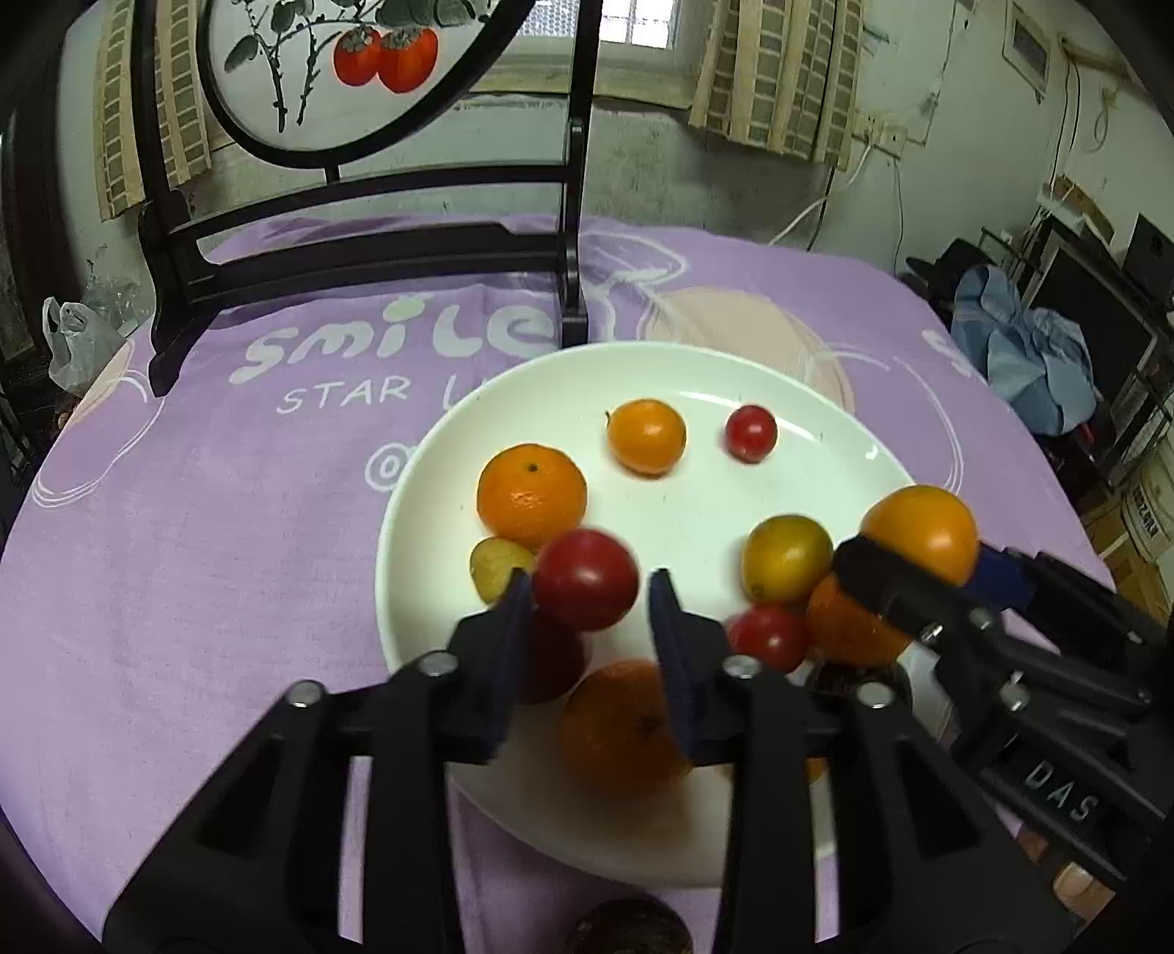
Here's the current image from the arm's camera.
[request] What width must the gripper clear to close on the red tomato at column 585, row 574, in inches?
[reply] 1.1 in
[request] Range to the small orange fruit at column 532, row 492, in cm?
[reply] 16.8 cm
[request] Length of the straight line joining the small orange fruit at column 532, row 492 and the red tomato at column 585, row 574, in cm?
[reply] 6.6 cm
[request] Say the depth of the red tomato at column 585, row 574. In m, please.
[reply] 0.107 m
